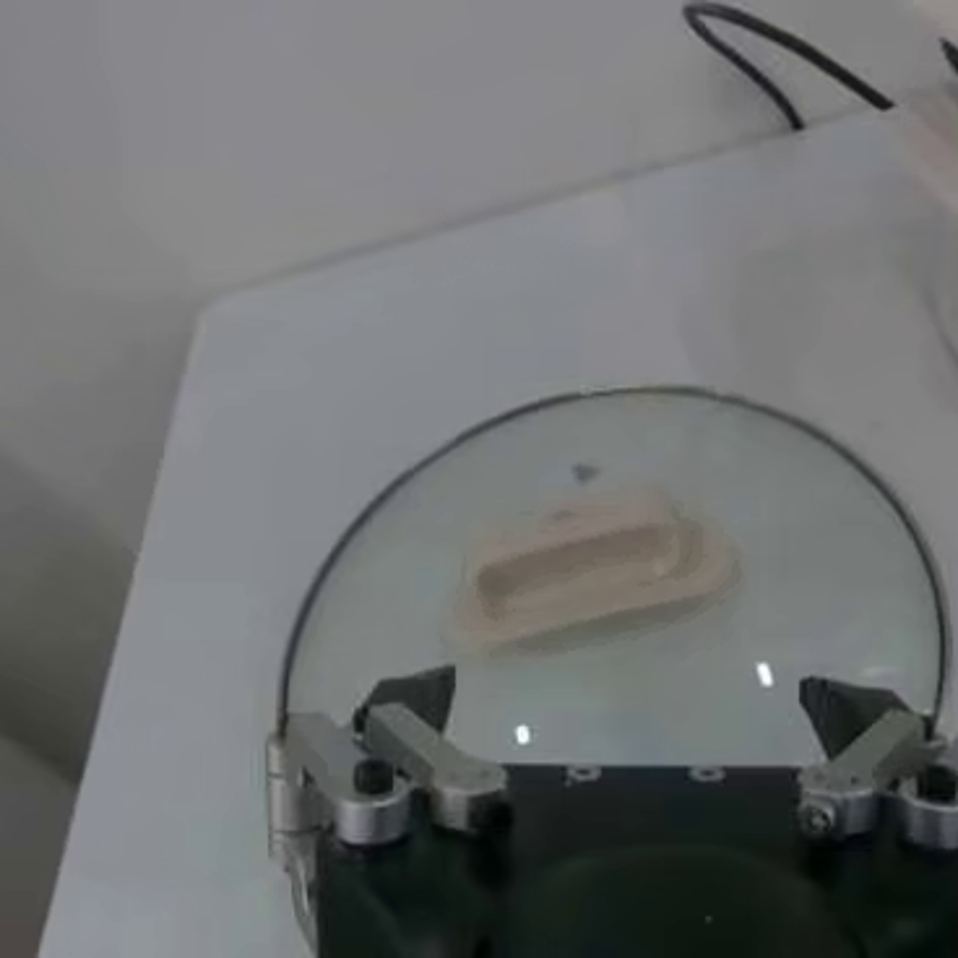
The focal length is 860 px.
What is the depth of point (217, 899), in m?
0.32
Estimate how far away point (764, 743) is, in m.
0.31
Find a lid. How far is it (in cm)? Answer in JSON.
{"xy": [641, 553], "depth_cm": 33.8}
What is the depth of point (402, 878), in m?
0.14
